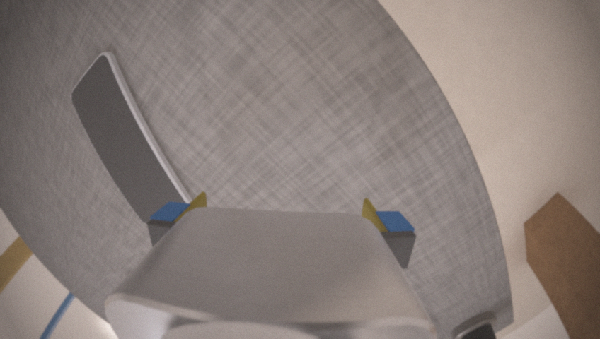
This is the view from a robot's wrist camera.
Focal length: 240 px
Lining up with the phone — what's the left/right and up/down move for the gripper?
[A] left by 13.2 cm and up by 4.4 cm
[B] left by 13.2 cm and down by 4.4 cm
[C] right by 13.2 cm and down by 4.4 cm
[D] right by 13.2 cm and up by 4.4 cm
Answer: [A]
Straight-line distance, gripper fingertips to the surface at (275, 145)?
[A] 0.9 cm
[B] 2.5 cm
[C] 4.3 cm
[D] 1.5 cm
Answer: [C]
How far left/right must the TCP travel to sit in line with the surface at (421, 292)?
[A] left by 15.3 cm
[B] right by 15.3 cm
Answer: [B]
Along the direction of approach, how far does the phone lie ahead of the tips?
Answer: 2.4 cm
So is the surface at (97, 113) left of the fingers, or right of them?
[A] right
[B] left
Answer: [B]
